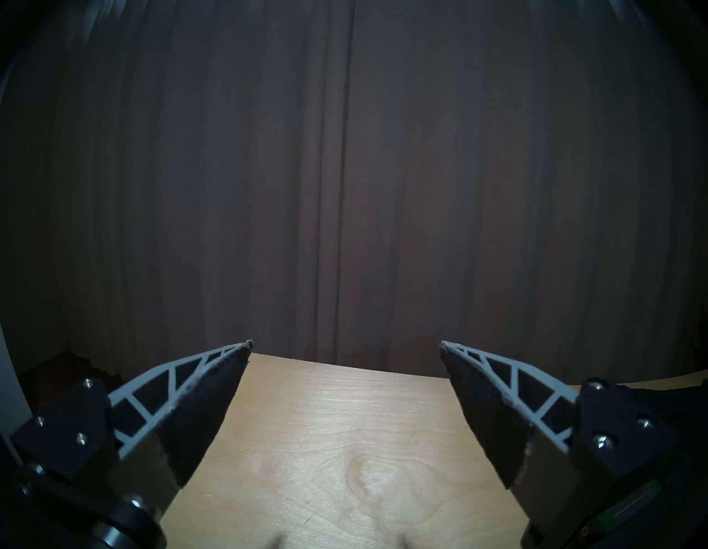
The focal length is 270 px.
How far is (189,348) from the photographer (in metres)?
1.109

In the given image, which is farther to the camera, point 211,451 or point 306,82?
point 306,82

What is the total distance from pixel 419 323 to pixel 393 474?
74.1 cm

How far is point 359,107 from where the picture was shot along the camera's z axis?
831 millimetres

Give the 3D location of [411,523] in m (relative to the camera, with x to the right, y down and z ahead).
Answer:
(0.052, 0.211, 0.193)

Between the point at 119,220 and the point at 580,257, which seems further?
the point at 119,220

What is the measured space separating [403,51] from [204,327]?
4.112 ft

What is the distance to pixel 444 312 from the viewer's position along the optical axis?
0.932 meters

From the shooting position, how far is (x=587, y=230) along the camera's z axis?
77.8 cm

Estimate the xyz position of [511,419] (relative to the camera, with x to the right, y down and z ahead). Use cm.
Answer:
(4.3, 3.9, 6.4)

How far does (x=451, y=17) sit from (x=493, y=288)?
3.012 feet

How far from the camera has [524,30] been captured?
684 millimetres

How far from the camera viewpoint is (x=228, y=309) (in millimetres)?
1041

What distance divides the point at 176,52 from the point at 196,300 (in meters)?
0.996

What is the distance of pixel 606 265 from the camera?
784mm

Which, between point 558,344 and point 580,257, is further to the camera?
point 558,344

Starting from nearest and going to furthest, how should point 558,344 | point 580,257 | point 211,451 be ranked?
point 211,451 < point 580,257 < point 558,344

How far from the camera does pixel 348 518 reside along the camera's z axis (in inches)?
7.81

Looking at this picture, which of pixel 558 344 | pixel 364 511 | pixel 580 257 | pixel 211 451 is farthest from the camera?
pixel 558 344

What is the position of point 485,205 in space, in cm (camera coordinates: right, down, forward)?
(43.7, -21.6, 83.5)

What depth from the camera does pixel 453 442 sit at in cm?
28.5

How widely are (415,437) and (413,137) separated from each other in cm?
82.8

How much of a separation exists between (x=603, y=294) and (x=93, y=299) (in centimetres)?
219.9
